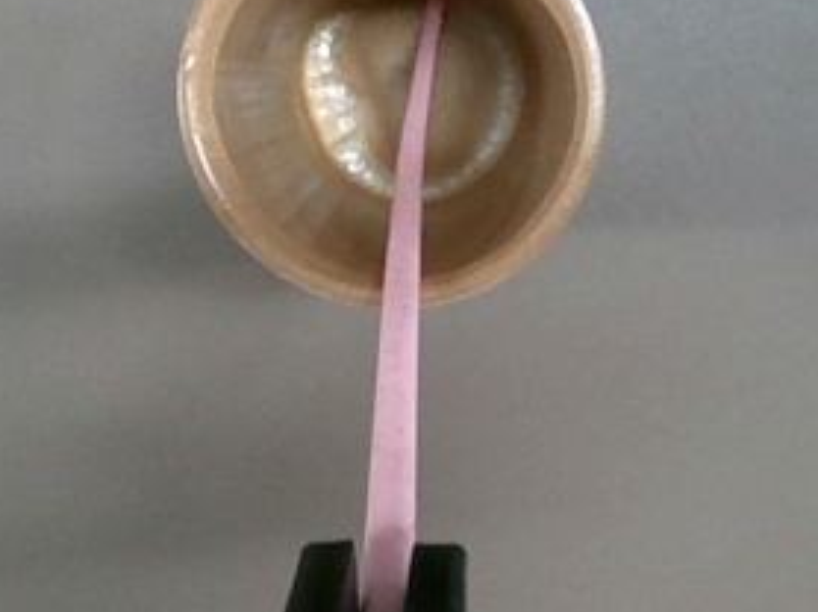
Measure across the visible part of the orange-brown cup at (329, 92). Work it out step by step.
Physical size ≈ 8.2 cm
Opposite edges: (178, 92), (601, 92)
Size in the image = 601 − 178 = 423 px
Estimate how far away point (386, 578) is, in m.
0.15
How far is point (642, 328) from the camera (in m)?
0.35
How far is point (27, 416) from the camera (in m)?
0.36
